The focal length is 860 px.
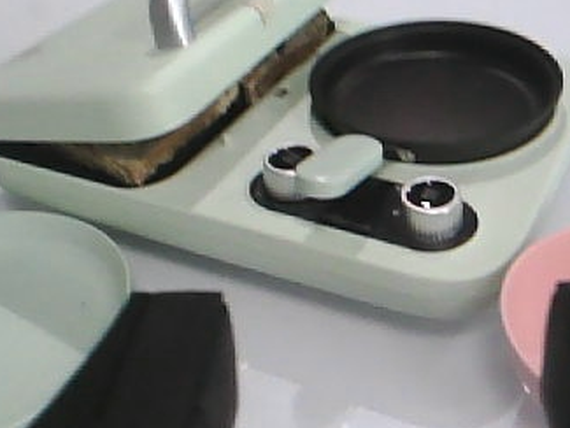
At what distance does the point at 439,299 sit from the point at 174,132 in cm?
18.6

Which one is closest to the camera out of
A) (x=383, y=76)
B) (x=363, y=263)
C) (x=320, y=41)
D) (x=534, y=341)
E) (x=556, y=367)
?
(x=556, y=367)

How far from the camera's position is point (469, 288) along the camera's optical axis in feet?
1.396

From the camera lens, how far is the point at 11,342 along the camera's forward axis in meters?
0.498

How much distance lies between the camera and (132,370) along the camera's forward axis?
0.095 meters

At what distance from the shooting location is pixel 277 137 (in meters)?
0.532

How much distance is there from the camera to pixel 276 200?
0.481 meters

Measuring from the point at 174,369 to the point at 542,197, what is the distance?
402mm

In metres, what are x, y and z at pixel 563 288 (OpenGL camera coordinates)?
(0.036, -0.010, -0.111)

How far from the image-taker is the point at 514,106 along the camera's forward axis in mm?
543

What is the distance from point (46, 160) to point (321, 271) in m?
0.192

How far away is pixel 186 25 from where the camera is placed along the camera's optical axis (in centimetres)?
48.5

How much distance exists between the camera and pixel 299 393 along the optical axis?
45.4 centimetres

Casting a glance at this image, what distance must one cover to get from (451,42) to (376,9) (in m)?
0.222

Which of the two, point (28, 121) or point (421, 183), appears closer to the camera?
point (421, 183)

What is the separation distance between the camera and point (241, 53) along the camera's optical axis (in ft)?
1.657

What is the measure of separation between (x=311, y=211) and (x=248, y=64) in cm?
10.3

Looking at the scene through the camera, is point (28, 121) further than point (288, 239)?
Yes

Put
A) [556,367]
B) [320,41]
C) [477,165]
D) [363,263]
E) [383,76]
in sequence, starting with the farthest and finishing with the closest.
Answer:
[320,41] > [383,76] > [477,165] > [363,263] > [556,367]

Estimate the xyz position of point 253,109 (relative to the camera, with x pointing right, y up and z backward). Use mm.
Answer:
(-21, 67, -559)

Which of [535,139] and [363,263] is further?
[535,139]

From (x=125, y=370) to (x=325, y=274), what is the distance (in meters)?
0.368

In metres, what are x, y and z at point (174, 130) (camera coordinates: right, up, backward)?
(-0.064, 0.049, -0.512)
